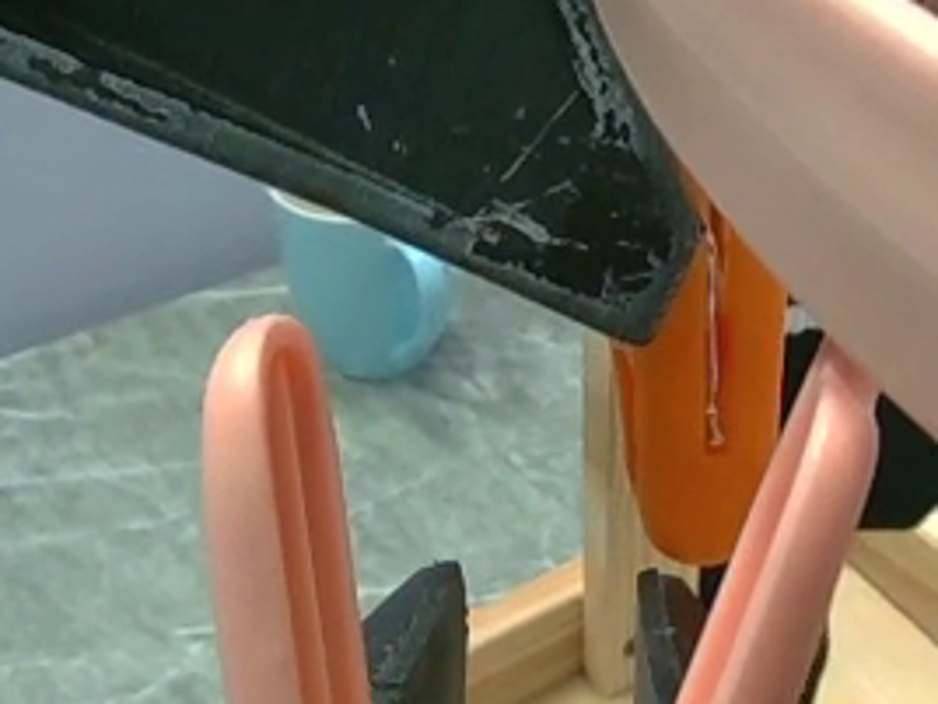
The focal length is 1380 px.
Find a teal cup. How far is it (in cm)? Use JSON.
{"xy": [365, 285], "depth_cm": 62.1}
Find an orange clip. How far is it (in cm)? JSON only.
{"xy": [701, 425], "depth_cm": 14.0}
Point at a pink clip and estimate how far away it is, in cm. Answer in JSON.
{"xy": [288, 653], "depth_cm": 7.1}
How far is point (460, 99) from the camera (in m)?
0.12
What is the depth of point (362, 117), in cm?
12.2
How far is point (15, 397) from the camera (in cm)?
66.6
